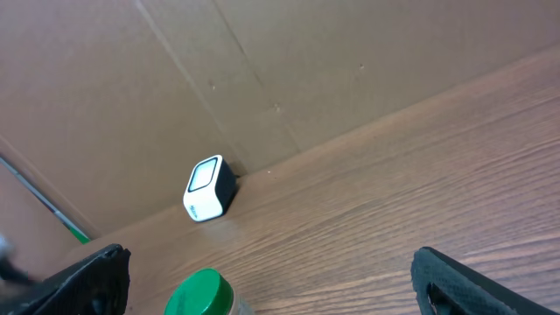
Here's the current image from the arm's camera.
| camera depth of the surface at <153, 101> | 66.1 centimetres |
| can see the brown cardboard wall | yes |
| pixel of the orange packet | no orange packet visible |
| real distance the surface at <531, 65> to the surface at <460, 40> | 11.6 centimetres |
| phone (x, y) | not in frame |
